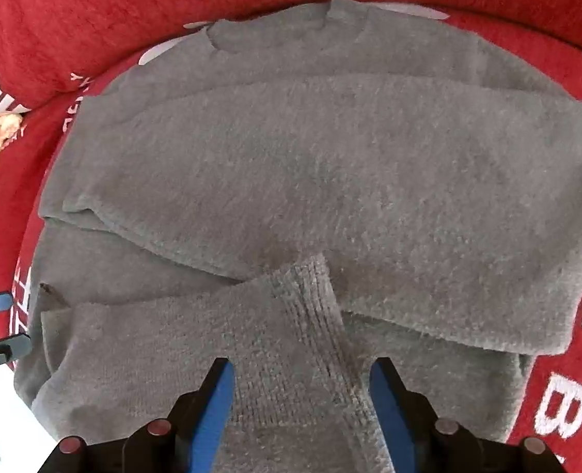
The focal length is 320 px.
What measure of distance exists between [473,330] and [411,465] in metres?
0.067

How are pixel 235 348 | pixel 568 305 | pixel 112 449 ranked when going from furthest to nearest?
pixel 235 348 → pixel 568 305 → pixel 112 449

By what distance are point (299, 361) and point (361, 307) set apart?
0.037 metres

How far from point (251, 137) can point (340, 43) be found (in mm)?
101

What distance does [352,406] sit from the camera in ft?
0.392

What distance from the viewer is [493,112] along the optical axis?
0.134m

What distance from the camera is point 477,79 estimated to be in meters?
0.156

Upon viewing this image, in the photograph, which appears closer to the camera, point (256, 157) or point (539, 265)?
point (539, 265)

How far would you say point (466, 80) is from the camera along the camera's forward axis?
0.159m

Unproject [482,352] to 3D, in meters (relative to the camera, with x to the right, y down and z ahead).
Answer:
(0.085, 0.049, 0.116)

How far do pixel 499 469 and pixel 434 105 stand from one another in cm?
16.0

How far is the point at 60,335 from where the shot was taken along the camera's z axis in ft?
0.669

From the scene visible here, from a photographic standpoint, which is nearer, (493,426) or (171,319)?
(493,426)

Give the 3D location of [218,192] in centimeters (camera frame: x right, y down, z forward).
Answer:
(-4.3, -2.7, 18.5)

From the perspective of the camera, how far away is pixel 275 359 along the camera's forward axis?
141mm

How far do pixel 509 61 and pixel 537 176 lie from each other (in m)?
0.096

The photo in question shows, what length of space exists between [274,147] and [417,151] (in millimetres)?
77

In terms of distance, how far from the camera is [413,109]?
0.494 ft

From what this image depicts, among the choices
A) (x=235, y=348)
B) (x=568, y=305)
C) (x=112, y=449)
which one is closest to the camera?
(x=112, y=449)

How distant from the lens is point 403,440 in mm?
71

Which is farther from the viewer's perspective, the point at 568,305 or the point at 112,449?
the point at 568,305

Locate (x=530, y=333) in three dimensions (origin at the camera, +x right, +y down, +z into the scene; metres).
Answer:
(0.098, 0.036, 0.100)

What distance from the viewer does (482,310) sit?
11.1 cm
